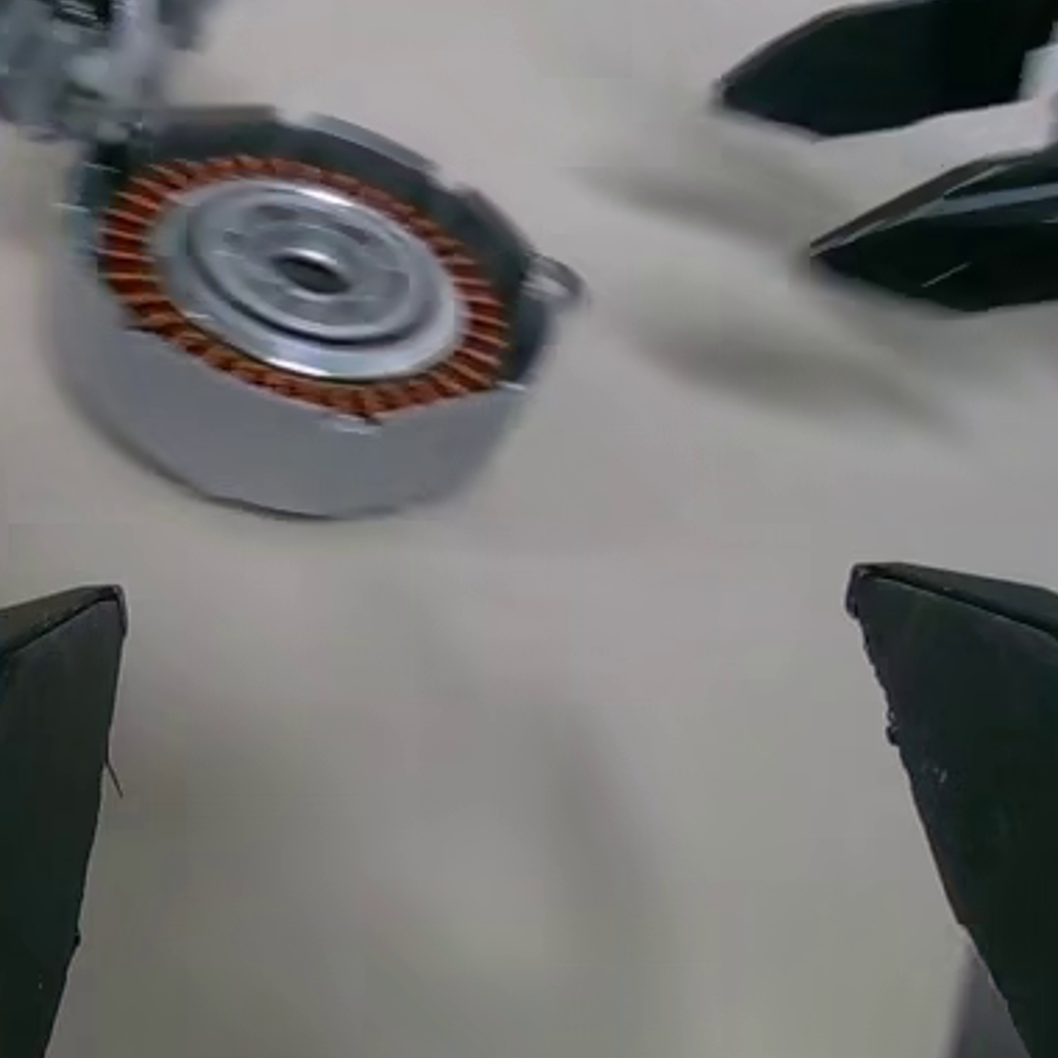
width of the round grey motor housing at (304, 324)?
approximately 7.9 centimetres
